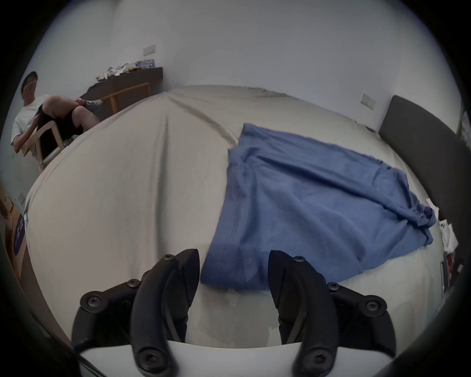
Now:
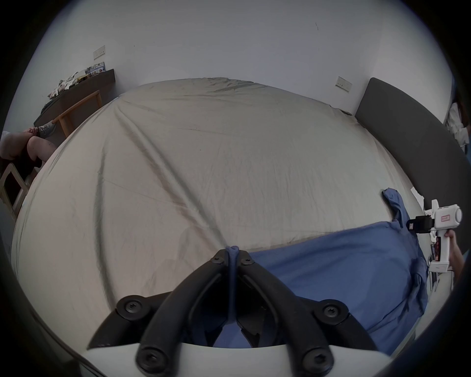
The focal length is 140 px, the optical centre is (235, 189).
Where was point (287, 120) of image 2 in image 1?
[313, 121]
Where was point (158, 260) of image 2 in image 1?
[214, 167]
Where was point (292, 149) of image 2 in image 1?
[314, 136]
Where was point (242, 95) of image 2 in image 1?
[277, 102]
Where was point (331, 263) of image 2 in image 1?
[343, 198]
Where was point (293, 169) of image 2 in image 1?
[314, 145]
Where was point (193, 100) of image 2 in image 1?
[238, 99]
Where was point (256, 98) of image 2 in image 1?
[289, 105]
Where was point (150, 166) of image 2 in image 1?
[210, 127]
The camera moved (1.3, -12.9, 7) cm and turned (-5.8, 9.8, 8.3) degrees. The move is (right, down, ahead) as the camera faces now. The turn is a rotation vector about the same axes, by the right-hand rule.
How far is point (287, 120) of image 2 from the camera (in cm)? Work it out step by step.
Match in image 1: (313, 121)
Lens distortion: too large to triangulate
Depth ≈ 42.2 cm
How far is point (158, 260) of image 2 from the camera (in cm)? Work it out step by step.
Match in image 1: (214, 167)
Lens distortion: too large to triangulate
Depth ≈ 13.2 cm
